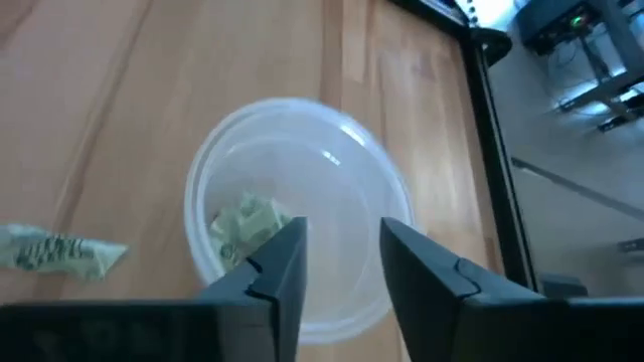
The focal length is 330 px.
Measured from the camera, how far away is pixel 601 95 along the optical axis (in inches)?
97.23

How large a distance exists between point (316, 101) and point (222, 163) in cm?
15.6

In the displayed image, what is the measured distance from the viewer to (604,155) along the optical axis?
2697mm

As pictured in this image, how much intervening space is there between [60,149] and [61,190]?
0.94 inches

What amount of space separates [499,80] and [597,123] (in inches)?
51.94

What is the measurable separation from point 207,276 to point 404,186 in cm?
10.5

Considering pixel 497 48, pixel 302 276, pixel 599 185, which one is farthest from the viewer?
pixel 599 185

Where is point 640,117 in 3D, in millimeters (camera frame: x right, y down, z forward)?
(3055, -591, 3093)

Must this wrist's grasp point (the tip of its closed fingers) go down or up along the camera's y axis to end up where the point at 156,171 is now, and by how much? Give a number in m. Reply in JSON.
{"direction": "up", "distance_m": 0.023}

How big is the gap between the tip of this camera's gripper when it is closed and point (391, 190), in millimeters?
70

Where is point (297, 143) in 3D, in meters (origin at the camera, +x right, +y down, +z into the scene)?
(-0.012, -0.019, 0.177)

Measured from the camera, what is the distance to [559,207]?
2.070 metres

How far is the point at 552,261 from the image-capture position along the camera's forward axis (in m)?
1.804

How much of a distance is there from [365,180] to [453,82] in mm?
278

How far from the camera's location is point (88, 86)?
7.67 inches

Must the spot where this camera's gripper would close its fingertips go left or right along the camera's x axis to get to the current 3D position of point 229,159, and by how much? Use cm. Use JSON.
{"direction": "left", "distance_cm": 5.0}

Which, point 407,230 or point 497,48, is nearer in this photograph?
point 407,230

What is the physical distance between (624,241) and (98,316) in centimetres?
316.2

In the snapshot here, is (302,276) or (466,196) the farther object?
(466,196)

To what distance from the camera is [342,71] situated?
0.307 meters

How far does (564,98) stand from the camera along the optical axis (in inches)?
107.44

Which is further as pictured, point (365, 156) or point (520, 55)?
point (520, 55)

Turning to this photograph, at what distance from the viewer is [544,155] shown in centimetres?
223.3

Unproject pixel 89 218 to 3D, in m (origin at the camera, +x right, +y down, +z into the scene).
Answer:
(-0.121, 0.021, 0.170)

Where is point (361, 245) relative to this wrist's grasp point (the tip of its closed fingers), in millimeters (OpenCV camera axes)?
(12, 17, 64)

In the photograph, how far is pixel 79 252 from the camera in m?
0.155

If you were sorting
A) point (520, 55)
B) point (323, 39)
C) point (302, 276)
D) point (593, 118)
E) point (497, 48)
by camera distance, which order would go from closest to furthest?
point (302, 276) < point (323, 39) < point (497, 48) < point (520, 55) < point (593, 118)
